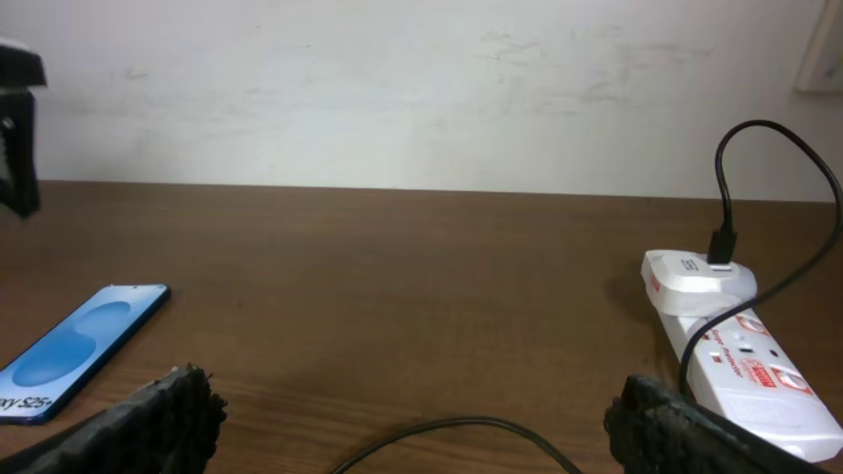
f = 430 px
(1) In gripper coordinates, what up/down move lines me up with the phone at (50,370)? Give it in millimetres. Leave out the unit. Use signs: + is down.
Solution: 166
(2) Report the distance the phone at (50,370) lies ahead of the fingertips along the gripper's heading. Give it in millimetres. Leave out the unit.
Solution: 187
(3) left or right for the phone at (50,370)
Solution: left
